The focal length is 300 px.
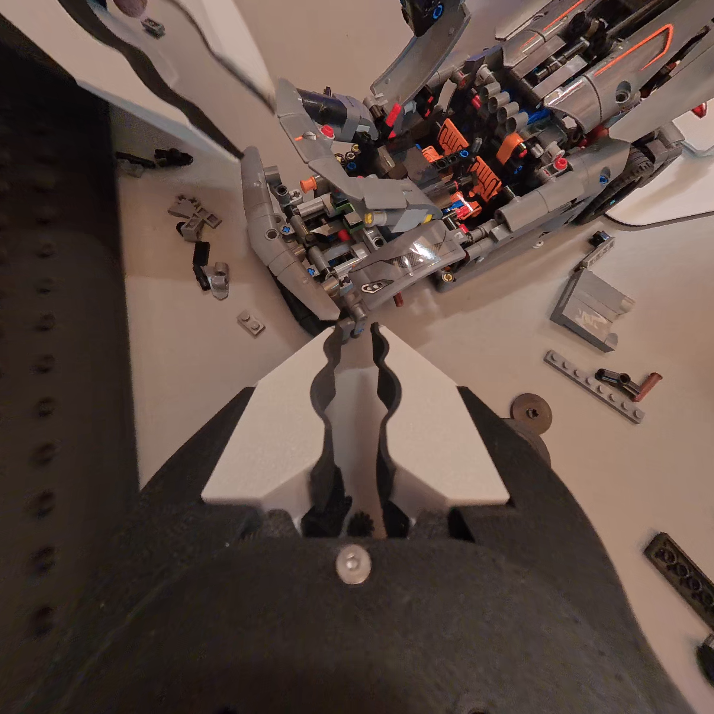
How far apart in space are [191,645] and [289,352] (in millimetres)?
144

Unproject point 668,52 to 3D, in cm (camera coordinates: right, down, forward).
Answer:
(15.0, -14.7, 14.5)

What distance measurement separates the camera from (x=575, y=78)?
0.515 feet

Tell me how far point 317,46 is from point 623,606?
0.366m

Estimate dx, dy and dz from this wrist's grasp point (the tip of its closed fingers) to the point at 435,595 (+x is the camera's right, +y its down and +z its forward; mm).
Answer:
(12, 51, -106)

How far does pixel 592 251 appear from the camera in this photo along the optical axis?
0.208 metres

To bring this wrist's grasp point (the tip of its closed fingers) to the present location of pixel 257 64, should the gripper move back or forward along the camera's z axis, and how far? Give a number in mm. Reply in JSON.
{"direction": "back", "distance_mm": 27}

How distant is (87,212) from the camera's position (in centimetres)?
17.5

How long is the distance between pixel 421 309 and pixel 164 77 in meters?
0.185

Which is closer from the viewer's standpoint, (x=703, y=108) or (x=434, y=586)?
(x=434, y=586)

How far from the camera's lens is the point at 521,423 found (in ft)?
0.532

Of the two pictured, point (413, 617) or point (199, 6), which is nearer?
point (413, 617)

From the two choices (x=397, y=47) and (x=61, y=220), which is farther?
(x=397, y=47)

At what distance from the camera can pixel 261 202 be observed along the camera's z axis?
161mm

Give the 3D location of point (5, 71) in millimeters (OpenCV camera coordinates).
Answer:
(-224, -182, 191)

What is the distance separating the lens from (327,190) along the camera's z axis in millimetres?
176

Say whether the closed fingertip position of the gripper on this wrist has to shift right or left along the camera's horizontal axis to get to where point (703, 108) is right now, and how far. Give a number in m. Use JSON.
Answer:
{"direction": "right", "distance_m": 0.194}

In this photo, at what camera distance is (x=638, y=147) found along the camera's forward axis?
191mm

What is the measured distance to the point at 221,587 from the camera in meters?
0.047

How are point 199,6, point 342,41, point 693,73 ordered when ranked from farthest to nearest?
1. point 342,41
2. point 693,73
3. point 199,6

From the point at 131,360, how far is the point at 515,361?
0.227 meters

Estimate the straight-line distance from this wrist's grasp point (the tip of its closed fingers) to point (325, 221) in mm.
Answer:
67

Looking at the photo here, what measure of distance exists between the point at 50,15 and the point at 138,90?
1.18 inches

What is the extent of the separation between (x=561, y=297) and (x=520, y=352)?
1.97 inches

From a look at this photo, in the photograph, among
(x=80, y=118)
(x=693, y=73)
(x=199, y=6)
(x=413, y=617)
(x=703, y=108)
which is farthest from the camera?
(x=80, y=118)

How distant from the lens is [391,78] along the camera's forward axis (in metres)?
0.174

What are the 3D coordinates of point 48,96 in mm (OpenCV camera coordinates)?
(-195, -165, 190)
